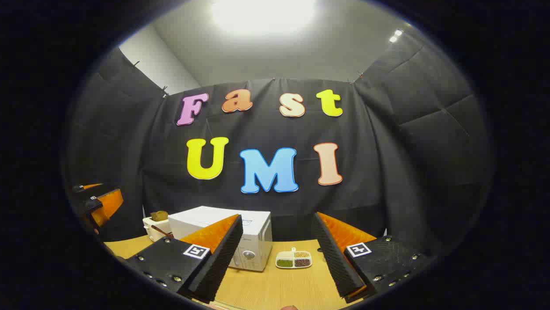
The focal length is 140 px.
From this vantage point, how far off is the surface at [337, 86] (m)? 1.060
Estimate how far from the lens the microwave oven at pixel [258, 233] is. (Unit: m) 0.388
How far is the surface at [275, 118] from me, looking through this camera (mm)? 1012
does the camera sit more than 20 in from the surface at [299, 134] Yes
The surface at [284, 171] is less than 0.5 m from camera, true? No
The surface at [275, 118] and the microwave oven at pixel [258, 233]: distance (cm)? 86.1
